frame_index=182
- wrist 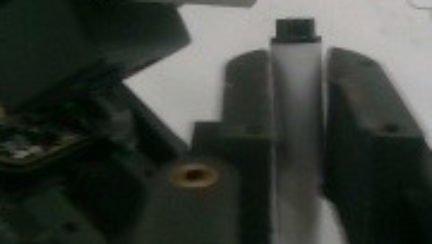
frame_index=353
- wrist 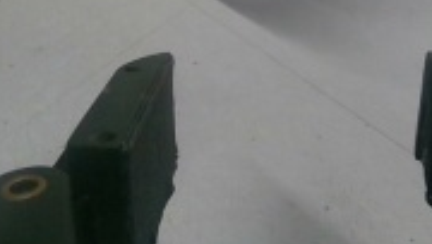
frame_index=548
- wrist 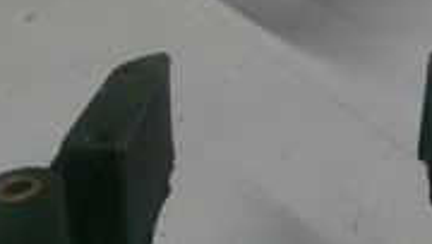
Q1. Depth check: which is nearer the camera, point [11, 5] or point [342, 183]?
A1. point [342, 183]

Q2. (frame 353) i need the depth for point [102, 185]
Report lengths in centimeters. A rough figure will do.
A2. 7

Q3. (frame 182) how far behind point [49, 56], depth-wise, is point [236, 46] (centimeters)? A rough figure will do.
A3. 18

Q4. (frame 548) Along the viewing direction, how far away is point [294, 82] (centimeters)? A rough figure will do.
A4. 18

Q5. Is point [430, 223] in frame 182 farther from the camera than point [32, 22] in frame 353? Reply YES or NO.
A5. NO

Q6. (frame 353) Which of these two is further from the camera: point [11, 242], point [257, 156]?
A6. point [257, 156]

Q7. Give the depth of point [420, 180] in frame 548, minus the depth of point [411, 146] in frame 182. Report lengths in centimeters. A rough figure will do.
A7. 8

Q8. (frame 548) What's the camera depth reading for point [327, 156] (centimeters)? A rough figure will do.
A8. 16

